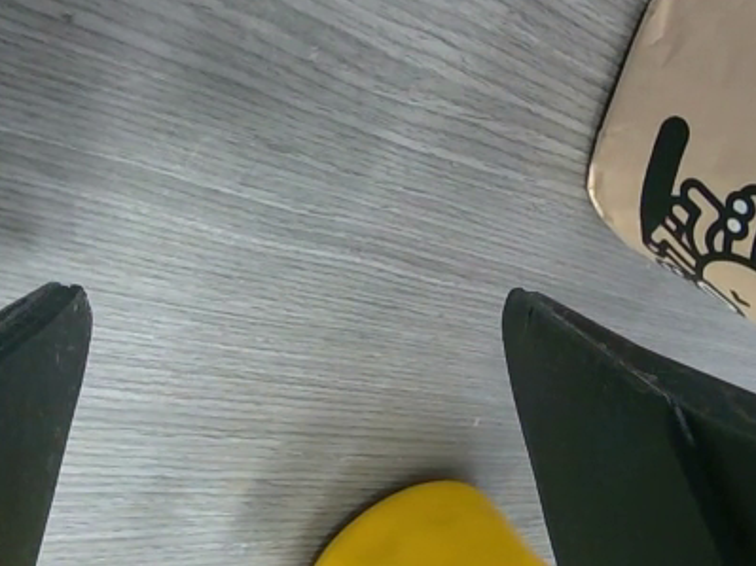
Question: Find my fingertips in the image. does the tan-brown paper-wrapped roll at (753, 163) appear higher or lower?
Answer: Higher.

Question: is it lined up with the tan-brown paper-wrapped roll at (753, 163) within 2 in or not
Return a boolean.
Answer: False

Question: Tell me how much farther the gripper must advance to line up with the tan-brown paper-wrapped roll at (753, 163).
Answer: 0.046 m.

